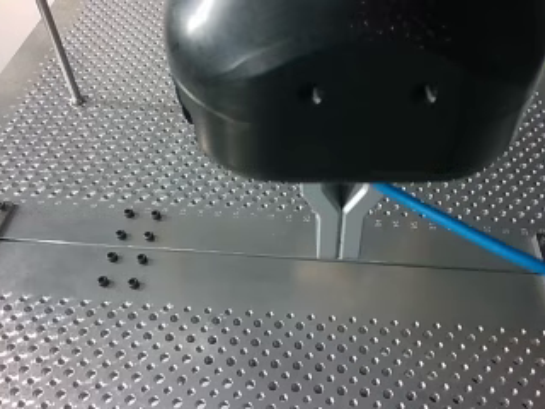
What is the depth value of the spot at pixel [96, 213]? A rough figure will do.
0.59 metres
How much is the distance from the spot at pixel [390, 271] to the spot at pixel [41, 193]? A rough figure will do.
0.40 metres
Find the depth of the spot at pixel [41, 256]. A rough figure will do.
0.55 metres
Which is closer to the camera if you compare the spot at pixel [307, 374] and the spot at pixel [390, 271]?
The spot at pixel [307, 374]
need distance the spot at pixel [307, 374] to the spot at pixel [96, 213]
A rough figure will do.
0.30 metres
Please report the distance between the lens and the spot at pixel [525, 239]. A rough figure will do.
0.55 metres
Give the 3D distance separating the spot at pixel [41, 256] and the spot at pixel [169, 218]. A rough figure will do.
0.13 metres
The spot at pixel [169, 218] closer than 1 metre to the lens? True or false?
True
